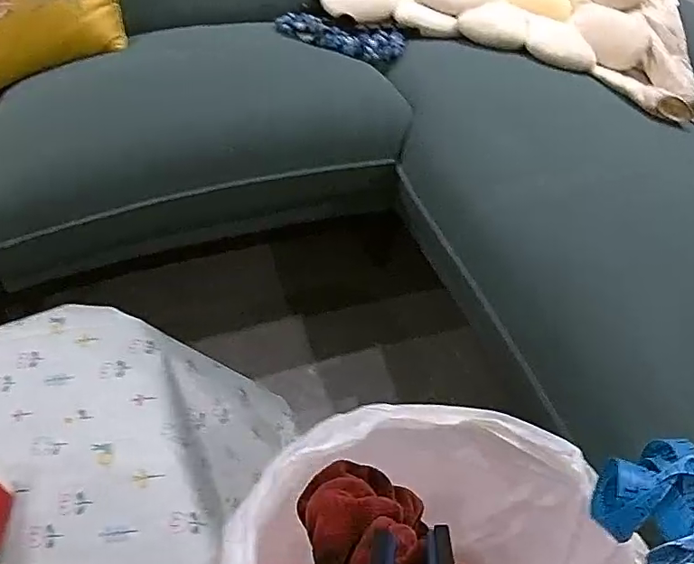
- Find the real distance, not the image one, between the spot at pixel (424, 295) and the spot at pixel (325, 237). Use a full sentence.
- Going straight from the spot at pixel (424, 295) to the spot at pixel (325, 237) covers 10.1 inches.
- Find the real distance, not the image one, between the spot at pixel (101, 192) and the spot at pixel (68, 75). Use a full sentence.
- Going straight from the spot at pixel (101, 192) to the spot at pixel (68, 75) covers 12.7 inches.
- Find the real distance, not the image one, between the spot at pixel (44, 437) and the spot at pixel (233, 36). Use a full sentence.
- Going straight from the spot at pixel (44, 437) to the spot at pixel (233, 36) covers 34.5 inches.
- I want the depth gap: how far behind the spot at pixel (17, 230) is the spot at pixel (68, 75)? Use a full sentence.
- The depth offset of the spot at pixel (68, 75) relative to the spot at pixel (17, 230) is 6.5 inches.
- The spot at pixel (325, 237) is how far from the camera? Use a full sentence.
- Judging by eye, the spot at pixel (325, 237) is 47.7 inches from the camera.
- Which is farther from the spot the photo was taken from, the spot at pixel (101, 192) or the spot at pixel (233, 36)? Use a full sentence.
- Of the pair the spot at pixel (101, 192) and the spot at pixel (233, 36), the one farther out is the spot at pixel (233, 36).
